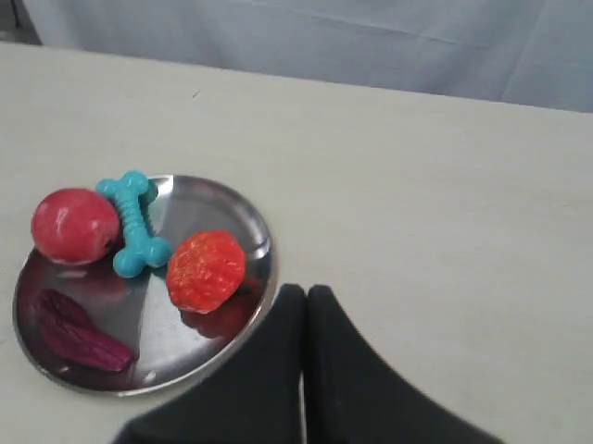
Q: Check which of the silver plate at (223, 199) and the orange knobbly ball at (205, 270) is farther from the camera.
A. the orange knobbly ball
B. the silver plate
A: B.
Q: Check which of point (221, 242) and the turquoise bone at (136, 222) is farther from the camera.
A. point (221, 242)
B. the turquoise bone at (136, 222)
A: B.
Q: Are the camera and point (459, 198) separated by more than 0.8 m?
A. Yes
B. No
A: B.
